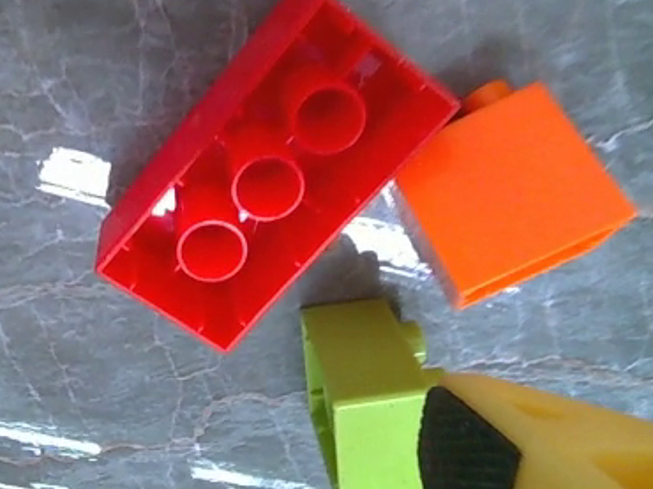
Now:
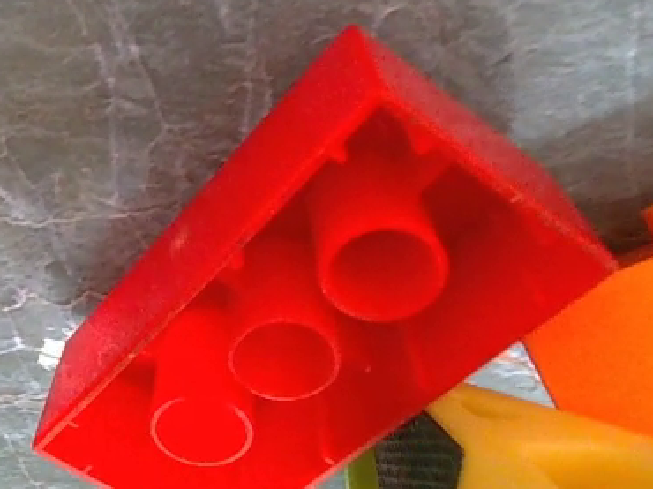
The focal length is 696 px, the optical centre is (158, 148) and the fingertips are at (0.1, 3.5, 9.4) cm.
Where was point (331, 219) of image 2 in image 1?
[295, 85]
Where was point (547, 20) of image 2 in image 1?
out of view
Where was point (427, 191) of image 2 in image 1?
[351, 67]
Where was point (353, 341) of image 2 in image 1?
[310, 180]
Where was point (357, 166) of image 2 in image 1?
[309, 51]
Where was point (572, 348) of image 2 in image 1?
[427, 182]
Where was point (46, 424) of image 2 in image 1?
[106, 251]
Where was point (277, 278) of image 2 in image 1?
[261, 135]
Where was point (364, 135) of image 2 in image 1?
[314, 26]
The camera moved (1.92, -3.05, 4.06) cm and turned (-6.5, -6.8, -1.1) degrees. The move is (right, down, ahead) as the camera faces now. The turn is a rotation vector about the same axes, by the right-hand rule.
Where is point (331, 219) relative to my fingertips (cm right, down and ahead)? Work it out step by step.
Match in image 1: (295, 85)
Lens distortion: small
With the camera's turn undone = (295, 85) rotated by (6.5, 6.8, 1.1) degrees = (389, 4)
Shift in y = 4 - 219 = -215 px
Pixels from centre = 4 - 148 = -144 px
Depth = (focal length * move down - pixels from centre * move ahead) / shift = (696 * (-3.05) - (-144) * 4.06) / (-215) = (-2122.8 - (-584.64)) / (-215) = -1538.16 / (-215) = 7.2 cm
Right of the camera = (x - centre x) * depth / focal length = (331 - 158) * 7.2 / 696 = 1.8 cm
Down from the camera = (y - centre y) * depth / focal length = (219 - 148) * 7.2 / 696 = 0.7 cm
Offset = (right, down, depth) - fingertips = (1.8, 0.7, 7.2) - (0.1, 3.5, 9.4) = (1.7, -2.8, -2.2) cm
Between the fingers? no
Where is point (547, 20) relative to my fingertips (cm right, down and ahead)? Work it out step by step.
Match in image 1: out of view, so can't triangulate
Depth ~ 8.0 cm
Right of the camera = (x - centre x) * depth / focal length = (547 - 158) * 8.0 / 696 = 4.5 cm
Down from the camera = (y - centre y) * depth / focal length = (20 - 148) * 8.0 / 696 = -1.5 cm
Offset = (right, down, depth) - fingertips = (4.5, -1.5, 8.0) - (0.1, 3.5, 9.4) = (4.4, -5.0, -1.4) cm
Between the fingers? no
